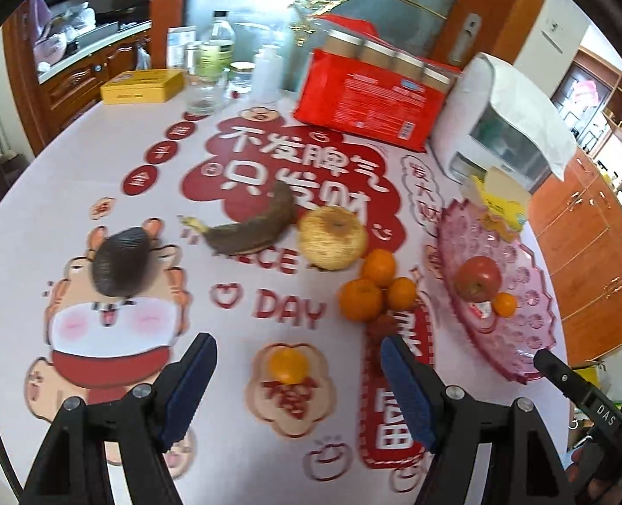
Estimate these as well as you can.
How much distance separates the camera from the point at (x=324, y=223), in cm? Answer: Roughly 26.5 cm from the viewpoint.
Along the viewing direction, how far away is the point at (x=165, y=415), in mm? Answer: Roughly 58 mm from the viewpoint.
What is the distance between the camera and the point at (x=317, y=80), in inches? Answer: 15.7 in, roughly.
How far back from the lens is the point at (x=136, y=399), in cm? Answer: It's about 6.0 cm away.
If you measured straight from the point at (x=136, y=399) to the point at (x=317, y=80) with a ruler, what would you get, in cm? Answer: Approximately 49.2 cm.
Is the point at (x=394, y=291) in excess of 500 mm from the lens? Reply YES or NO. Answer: NO
